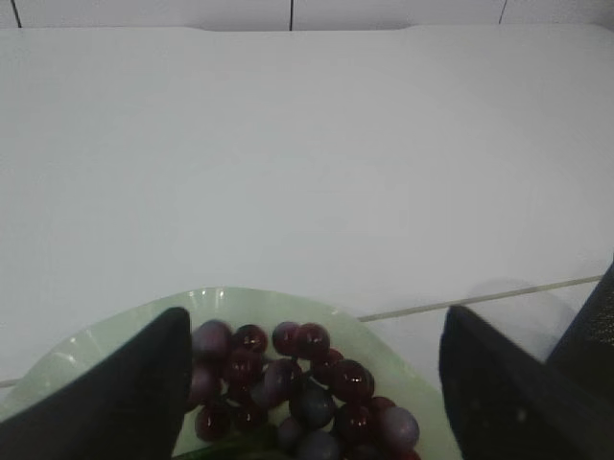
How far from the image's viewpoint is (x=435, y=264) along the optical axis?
372 millimetres

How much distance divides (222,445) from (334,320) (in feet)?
0.290

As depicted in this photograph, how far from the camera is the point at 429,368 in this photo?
300 millimetres

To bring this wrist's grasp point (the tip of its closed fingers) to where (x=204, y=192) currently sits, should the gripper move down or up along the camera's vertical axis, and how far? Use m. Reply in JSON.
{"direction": "up", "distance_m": 0.052}

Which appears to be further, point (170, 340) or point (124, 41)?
point (124, 41)

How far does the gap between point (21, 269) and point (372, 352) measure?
0.249 metres

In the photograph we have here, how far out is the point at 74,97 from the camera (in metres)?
0.528

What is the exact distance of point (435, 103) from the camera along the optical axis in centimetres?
58.7

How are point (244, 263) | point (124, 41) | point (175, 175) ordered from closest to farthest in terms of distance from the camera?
point (244, 263)
point (175, 175)
point (124, 41)

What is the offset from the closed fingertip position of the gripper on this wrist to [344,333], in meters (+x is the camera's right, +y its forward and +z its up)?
(0.019, 0.143, -0.034)

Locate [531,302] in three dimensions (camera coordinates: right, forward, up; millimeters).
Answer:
(165, 350, -65)

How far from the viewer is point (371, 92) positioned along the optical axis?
599mm

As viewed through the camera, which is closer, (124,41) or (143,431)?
(143,431)

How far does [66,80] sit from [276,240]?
1.175ft

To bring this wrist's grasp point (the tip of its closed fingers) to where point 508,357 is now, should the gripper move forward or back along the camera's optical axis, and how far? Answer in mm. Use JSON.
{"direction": "back", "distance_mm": 29}

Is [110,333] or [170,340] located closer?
[170,340]

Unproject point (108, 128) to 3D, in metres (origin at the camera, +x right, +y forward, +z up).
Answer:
(-0.202, 0.484, 0.087)

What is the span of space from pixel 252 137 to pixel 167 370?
1.352ft

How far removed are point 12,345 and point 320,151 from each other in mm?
311

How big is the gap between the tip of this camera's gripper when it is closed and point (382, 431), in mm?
110

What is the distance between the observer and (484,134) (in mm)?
538

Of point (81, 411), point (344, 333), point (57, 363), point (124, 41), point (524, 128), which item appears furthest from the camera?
point (124, 41)

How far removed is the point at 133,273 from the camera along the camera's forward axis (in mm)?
339

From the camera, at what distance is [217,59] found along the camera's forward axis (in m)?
0.640

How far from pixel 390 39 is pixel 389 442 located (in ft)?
2.191

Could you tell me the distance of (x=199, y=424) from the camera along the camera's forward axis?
0.706 ft

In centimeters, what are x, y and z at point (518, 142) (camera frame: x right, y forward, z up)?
(23.5, 53.0, 8.1)
